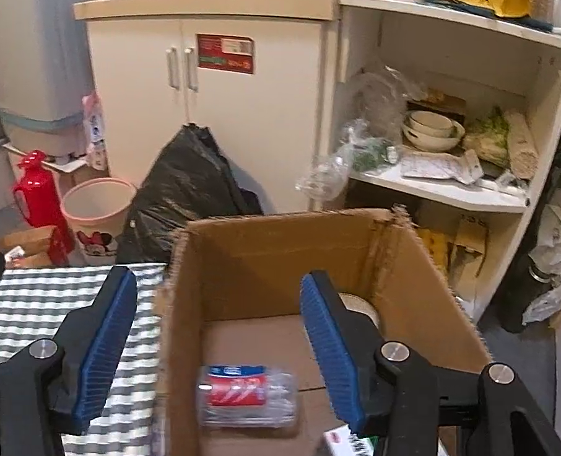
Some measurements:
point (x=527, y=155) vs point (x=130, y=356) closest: point (x=130, y=356)
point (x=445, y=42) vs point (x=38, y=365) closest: point (x=38, y=365)
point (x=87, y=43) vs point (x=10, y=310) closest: point (x=10, y=310)
